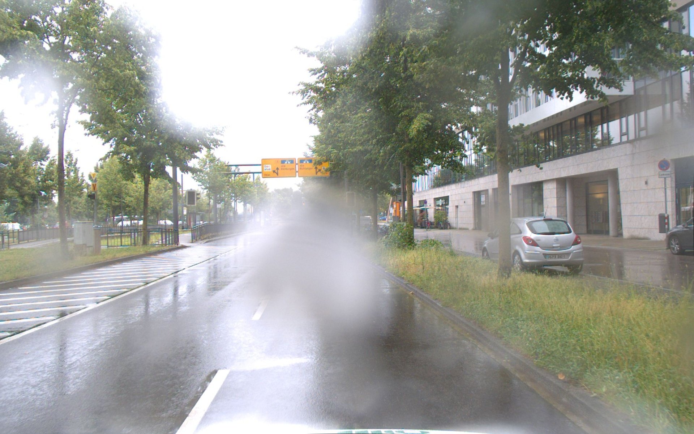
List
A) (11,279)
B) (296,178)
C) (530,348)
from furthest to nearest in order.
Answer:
(296,178) → (11,279) → (530,348)

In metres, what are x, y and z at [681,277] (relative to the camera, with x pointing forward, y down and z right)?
(6.95, 0.72, 3.92)

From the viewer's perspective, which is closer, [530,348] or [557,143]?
[530,348]

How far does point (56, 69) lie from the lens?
17203 mm

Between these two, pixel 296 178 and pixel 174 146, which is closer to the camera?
pixel 174 146

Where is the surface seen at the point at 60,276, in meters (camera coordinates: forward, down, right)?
(16.14, 1.65, -8.09)

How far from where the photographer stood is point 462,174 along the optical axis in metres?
19.9

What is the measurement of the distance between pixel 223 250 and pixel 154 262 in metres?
9.03

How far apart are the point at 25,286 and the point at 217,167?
3673 cm

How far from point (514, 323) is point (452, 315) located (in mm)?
2096

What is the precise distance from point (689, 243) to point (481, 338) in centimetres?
1492

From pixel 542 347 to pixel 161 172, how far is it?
981 inches

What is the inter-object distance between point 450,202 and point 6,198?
47.5m

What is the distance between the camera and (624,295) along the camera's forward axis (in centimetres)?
802

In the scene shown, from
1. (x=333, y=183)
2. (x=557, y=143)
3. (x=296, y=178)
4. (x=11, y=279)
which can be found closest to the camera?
(x=11, y=279)

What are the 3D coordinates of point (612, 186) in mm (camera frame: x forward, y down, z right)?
(33524, -1458, 14897)

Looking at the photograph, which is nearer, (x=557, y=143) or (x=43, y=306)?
(x=43, y=306)

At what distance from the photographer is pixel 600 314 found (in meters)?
6.84

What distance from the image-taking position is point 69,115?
20214mm

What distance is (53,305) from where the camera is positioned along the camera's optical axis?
427 inches

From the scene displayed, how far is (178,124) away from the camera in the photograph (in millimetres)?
30510

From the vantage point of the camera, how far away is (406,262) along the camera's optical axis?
16.2 metres

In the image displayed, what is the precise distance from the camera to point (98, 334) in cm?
2680
